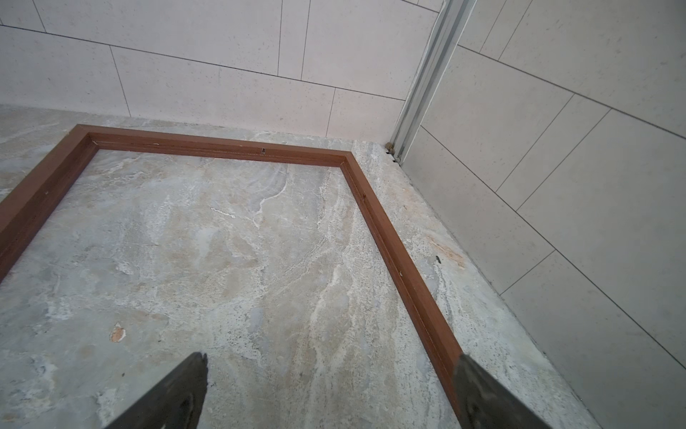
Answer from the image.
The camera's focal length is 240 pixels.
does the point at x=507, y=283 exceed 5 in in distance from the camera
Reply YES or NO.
YES.
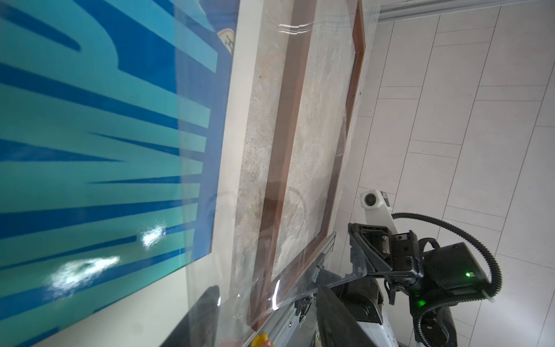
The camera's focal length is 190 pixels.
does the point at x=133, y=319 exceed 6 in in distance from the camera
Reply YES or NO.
NO.
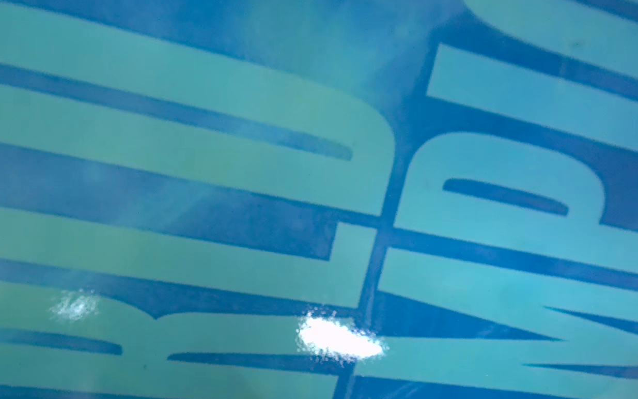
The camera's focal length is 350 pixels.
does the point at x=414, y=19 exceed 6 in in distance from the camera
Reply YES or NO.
NO.
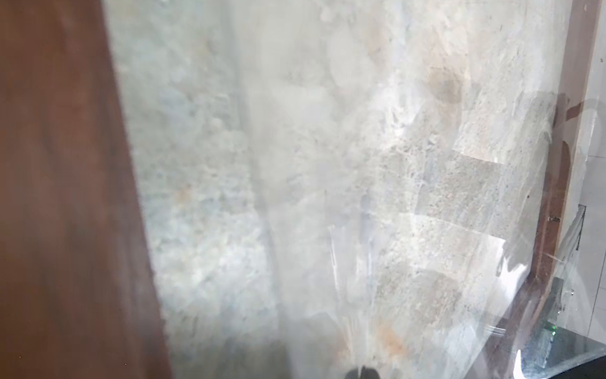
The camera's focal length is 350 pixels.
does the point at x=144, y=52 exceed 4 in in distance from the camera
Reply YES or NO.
NO.
